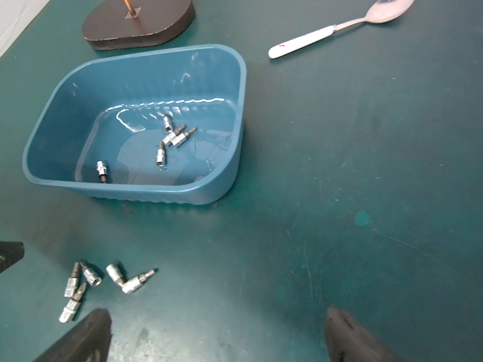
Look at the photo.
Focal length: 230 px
> What's the offset between my fingertips and the blue storage box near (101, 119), per axis of my own frame in cm? Spell it out.
left: seventeen centimetres, then up: three centimetres, then forward: twenty-nine centimetres
